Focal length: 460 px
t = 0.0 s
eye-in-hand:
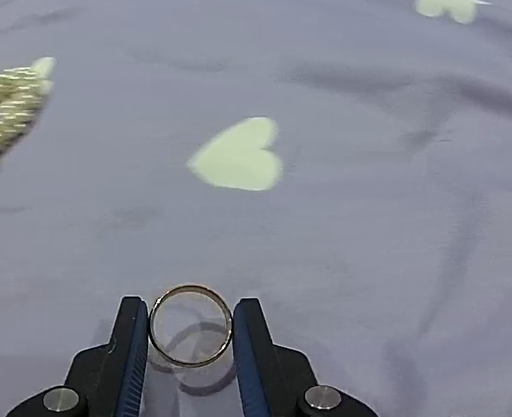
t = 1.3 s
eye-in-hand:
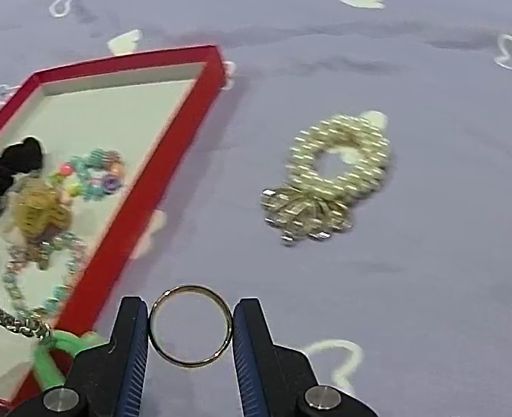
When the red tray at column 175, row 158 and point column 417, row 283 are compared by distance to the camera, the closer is point column 417, row 283.
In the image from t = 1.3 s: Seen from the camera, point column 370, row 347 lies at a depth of 191 mm.
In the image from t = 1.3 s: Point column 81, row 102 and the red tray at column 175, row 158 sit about 158 mm from each other.
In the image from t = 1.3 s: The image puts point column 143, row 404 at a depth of 190 mm.
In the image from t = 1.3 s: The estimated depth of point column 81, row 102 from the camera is 392 mm.
